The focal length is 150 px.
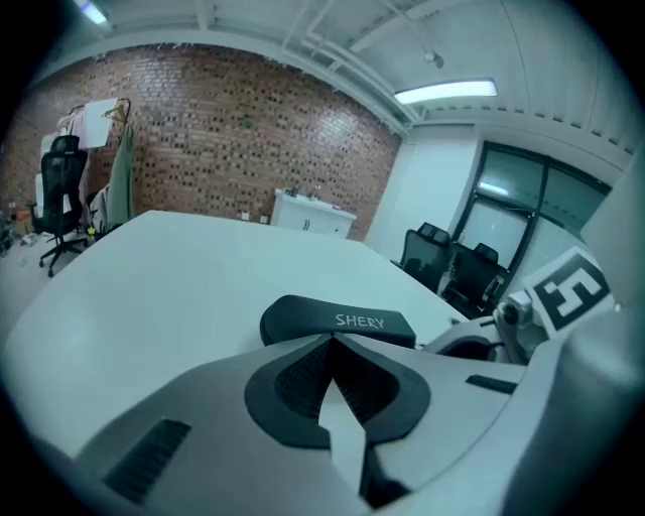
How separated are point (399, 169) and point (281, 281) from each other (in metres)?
2.797

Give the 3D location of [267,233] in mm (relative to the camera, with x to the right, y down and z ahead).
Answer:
(-174, -71, 417)

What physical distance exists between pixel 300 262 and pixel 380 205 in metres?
2.622

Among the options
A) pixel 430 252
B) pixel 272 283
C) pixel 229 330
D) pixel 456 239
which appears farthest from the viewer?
pixel 456 239

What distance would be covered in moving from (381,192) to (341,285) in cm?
267.6

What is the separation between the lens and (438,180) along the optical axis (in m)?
1.687

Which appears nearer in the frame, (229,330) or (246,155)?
(229,330)

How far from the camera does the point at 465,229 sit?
5.508ft

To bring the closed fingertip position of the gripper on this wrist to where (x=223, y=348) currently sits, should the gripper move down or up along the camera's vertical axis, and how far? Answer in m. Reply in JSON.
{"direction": "down", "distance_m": 0.037}

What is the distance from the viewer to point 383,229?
2.487 metres

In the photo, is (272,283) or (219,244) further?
(219,244)

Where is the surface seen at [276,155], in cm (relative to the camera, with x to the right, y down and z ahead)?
(-61.7, -122.3, 157.5)

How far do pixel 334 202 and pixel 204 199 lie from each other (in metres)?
1.727

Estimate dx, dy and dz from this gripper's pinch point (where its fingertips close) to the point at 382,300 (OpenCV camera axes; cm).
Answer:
(9.9, 3.2, 17.9)

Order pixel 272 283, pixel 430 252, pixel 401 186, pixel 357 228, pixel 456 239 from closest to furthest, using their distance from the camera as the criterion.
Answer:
1. pixel 272 283
2. pixel 430 252
3. pixel 456 239
4. pixel 401 186
5. pixel 357 228

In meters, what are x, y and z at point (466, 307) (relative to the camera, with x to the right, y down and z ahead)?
(1.397, 0.507, 1.202)

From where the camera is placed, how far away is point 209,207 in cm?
149.8

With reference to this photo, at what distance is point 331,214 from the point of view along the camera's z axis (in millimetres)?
1776

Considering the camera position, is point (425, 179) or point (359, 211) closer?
point (425, 179)

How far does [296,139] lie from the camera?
1568mm

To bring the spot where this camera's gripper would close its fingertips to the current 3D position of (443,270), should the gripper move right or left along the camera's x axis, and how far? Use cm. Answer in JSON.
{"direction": "right", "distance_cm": 104.3}

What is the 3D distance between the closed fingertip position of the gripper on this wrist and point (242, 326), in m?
0.117

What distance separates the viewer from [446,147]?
5.011 feet

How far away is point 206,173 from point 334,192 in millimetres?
1672

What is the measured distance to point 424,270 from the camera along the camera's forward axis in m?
1.263

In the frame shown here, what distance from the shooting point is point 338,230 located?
6.337 ft

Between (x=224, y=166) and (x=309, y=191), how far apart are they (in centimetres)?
110.7
